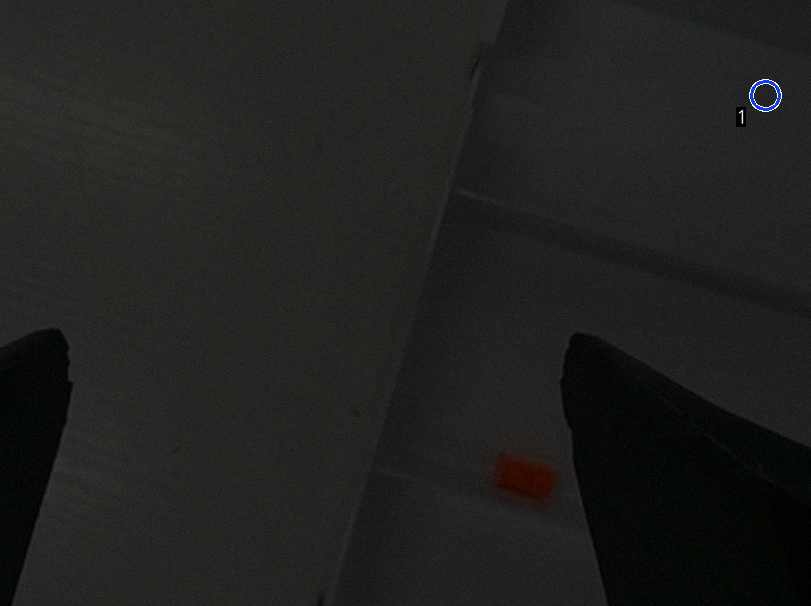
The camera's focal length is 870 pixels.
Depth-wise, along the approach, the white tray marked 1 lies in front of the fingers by 129 millimeters.
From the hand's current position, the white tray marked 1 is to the right.
